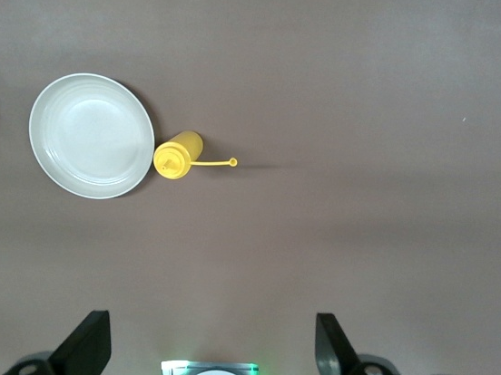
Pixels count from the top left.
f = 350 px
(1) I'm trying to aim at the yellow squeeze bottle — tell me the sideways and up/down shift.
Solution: 6.0cm left and 7.5cm up
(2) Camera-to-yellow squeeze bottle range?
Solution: 42.7cm
